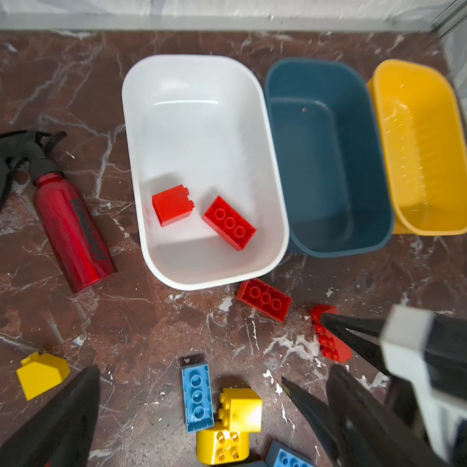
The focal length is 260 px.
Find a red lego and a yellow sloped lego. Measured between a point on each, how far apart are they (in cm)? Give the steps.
Red lego: pixel (220, 216), depth ≈ 32.9 cm
Yellow sloped lego: pixel (44, 370), depth ≈ 25.2 cm
Gap in the image plane ≈ 22.3 cm
Depth gap = 32.9 - 25.2 = 7.7 cm
Distance = √(gap in the image plane² + depth gap²) = √(22.3² + 7.7²) = 23.6 cm
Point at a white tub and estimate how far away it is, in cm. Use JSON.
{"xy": [195, 107], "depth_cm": 35.9}
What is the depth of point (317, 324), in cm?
35.6
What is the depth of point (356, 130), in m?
0.385
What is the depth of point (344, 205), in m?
0.403
